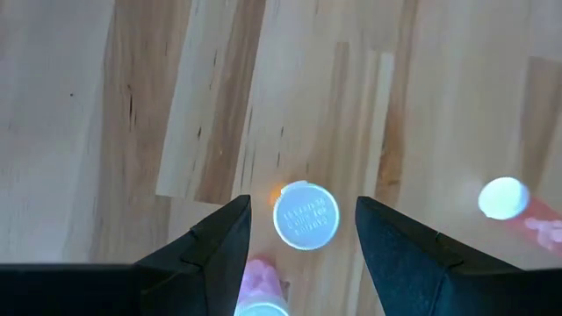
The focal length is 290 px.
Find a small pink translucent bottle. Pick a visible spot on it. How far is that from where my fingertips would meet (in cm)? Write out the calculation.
Where the fingertips would meet: pixel (309, 210), depth ≈ 11.0 cm
Small pink translucent bottle: pixel (507, 204), depth ≈ 17.2 cm
Forward = object depth − fingertip depth = 17.2 − 11.0 = 6.2 cm
Right of the fingertips ≈ 12.8 cm
Down from the fingertips ≈ 0.8 cm
Distance = √(forward² + right² + down²) = √(6.2² + 12.8² + 0.8²) = 14.2 cm
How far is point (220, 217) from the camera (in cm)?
8.4
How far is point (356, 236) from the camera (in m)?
0.183
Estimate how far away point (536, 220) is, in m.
0.191
